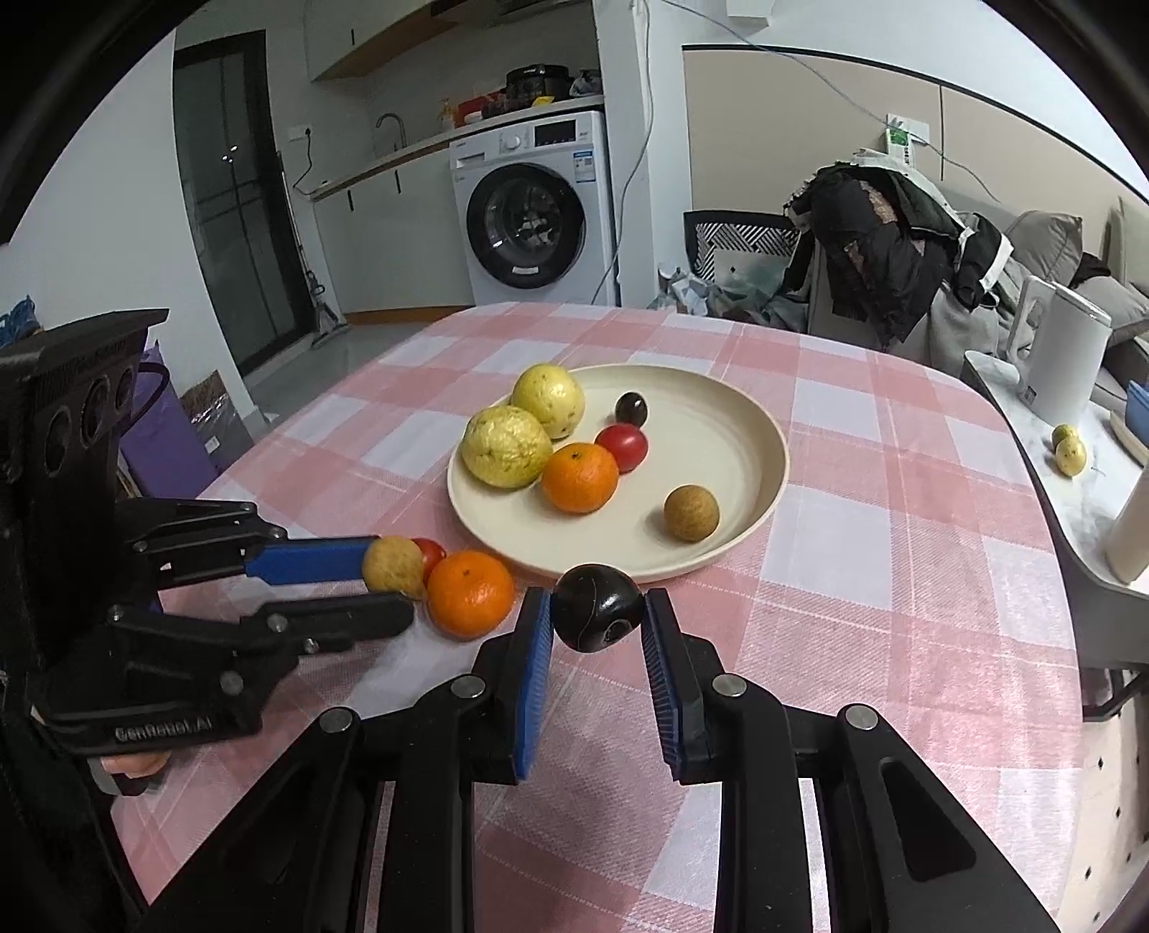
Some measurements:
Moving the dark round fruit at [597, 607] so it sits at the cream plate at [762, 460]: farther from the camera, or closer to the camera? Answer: farther
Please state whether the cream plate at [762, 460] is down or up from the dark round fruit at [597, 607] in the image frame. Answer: up
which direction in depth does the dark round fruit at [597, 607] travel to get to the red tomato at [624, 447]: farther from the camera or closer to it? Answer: farther
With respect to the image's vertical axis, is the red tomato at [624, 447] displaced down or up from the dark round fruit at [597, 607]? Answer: up
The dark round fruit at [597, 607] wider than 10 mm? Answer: yes
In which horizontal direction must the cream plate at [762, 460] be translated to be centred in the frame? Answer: left
